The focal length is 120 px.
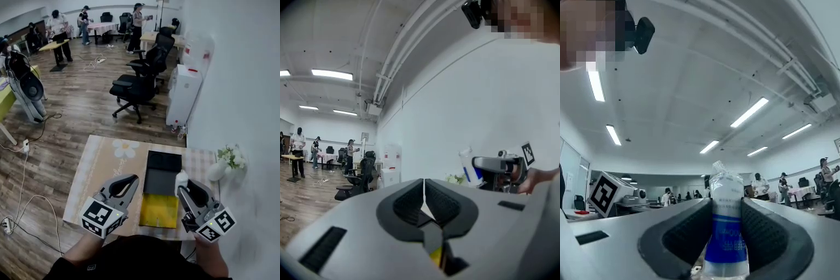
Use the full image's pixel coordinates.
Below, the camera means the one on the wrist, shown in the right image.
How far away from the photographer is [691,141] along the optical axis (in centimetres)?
574.8

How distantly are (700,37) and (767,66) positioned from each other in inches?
63.28

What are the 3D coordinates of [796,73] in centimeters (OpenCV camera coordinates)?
(182.2, -133.4, 174.5)

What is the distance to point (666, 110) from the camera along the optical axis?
3.917 metres

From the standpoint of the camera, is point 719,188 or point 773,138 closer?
point 719,188

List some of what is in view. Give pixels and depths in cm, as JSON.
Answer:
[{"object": "bottle", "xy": [726, 234], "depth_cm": 9.4}]

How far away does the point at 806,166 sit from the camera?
13.222 feet

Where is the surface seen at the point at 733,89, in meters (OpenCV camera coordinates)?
(0.882, -1.368, 3.070)

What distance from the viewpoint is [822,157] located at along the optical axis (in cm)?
343.0

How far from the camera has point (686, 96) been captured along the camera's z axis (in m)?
3.374

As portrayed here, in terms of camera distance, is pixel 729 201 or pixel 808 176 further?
pixel 808 176

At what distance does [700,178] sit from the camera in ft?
19.227

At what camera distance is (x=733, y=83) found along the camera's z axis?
2869 mm

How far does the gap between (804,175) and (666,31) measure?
22.560ft

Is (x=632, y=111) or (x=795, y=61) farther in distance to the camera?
(x=632, y=111)

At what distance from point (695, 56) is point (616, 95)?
2490mm

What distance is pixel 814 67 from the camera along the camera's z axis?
1.857 meters

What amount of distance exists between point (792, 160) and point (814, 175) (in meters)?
1.208
